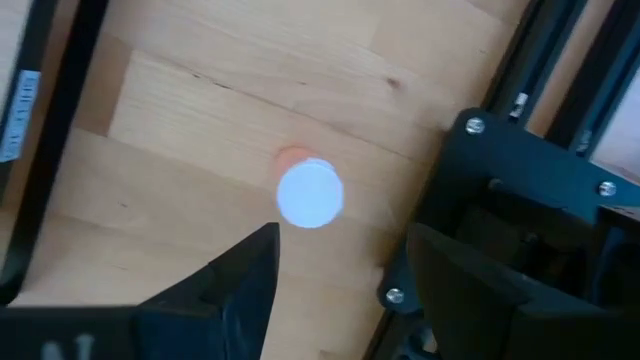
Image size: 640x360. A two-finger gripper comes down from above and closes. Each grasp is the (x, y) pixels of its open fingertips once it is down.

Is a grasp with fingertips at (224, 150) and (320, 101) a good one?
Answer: No

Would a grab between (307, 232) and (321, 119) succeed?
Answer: Yes

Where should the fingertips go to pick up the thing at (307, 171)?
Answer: [[255, 201], [345, 153]]

